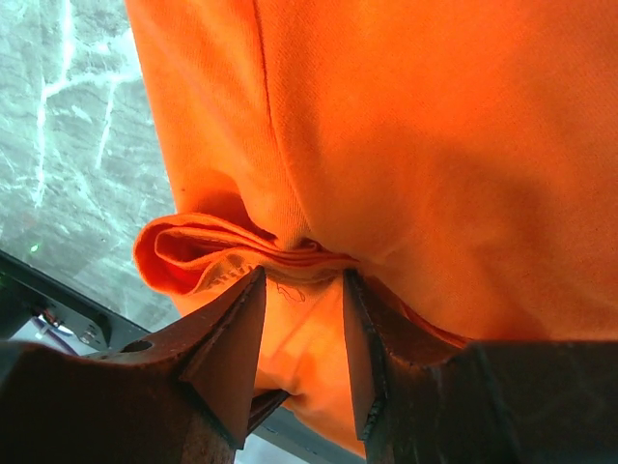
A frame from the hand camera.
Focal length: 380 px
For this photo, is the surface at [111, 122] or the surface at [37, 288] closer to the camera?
the surface at [111, 122]

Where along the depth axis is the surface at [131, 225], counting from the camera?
0.208 meters

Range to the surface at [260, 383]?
0.243 meters

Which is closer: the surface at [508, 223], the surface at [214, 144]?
the surface at [508, 223]

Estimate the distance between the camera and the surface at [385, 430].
0.063 meters

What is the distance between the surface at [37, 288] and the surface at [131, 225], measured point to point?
0.195 meters

